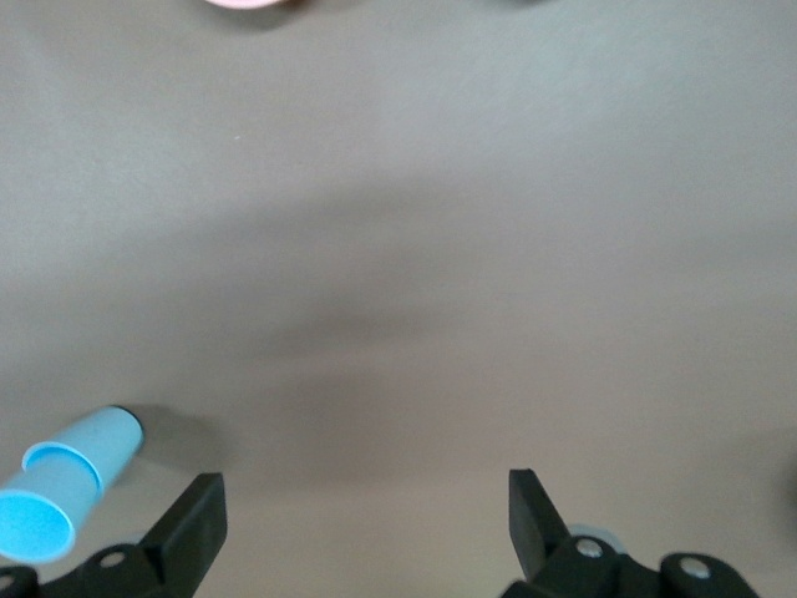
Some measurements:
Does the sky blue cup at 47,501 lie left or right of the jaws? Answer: left
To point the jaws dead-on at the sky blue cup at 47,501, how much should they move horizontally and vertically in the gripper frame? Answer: left: 26.4 cm, down: 12.0 cm
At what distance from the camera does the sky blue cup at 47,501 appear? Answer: about 37.3 cm
